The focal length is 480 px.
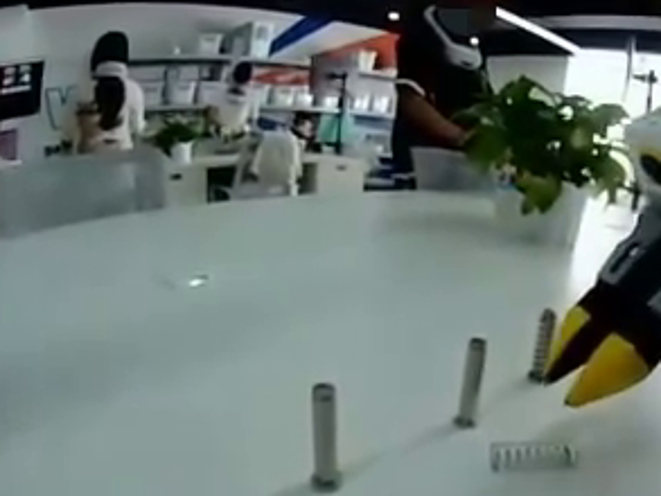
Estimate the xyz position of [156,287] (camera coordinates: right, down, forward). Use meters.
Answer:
(-0.216, 0.039, 0.562)

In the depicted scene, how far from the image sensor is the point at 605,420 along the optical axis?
0.890 feet

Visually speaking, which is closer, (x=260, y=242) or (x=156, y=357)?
(x=156, y=357)

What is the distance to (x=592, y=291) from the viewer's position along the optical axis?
0.253 metres

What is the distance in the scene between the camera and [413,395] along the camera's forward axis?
31.8cm

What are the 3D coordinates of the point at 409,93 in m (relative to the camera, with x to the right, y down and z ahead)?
(0.241, -0.533, 1.572)

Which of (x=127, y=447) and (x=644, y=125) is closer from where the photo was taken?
(x=644, y=125)

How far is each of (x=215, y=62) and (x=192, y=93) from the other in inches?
18.03

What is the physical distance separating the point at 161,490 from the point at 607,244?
0.984 m

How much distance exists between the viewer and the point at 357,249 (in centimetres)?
75.9

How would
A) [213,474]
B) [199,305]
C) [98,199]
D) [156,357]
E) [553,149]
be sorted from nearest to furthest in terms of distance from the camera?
[213,474], [156,357], [199,305], [553,149], [98,199]

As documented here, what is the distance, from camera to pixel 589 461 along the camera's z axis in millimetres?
231

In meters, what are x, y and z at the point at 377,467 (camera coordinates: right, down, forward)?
(0.022, 0.119, 0.241)

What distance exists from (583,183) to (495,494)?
0.714 meters

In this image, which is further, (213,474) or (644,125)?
(213,474)

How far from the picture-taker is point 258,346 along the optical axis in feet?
1.310

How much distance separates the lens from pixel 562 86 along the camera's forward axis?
515.9 cm

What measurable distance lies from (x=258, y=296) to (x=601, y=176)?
633 millimetres

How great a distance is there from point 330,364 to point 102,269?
447 millimetres

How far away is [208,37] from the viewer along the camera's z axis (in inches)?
205.56

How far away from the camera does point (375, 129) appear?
4446mm

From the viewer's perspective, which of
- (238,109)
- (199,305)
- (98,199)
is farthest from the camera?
(238,109)

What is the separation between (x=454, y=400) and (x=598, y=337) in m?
0.115
